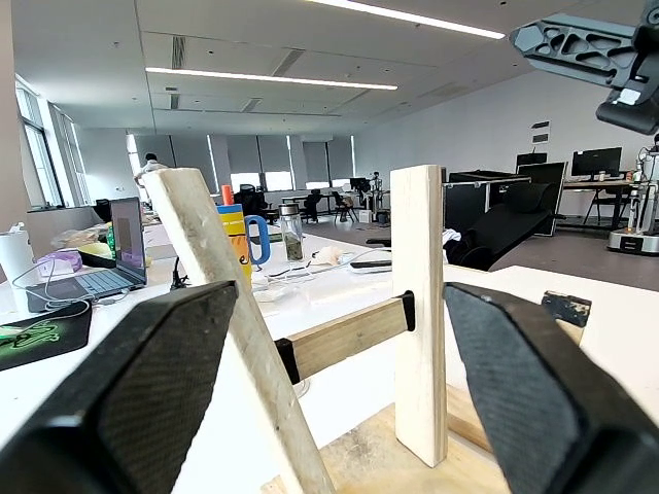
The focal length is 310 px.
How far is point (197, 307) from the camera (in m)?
0.08
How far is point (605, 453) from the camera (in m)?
0.04
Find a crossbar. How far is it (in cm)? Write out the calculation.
Location: (345, 333)
Opposite edges: (343, 316), (356, 353)
Size in pixels = √((356 − 343)² + (353 − 316)²) = 39 px
Real size ≈ 2.6 cm
Depth = focal length × real size ÷ size in pixels = 310 × 2.6 ÷ 39 = 20.7 cm
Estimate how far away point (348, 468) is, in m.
0.23
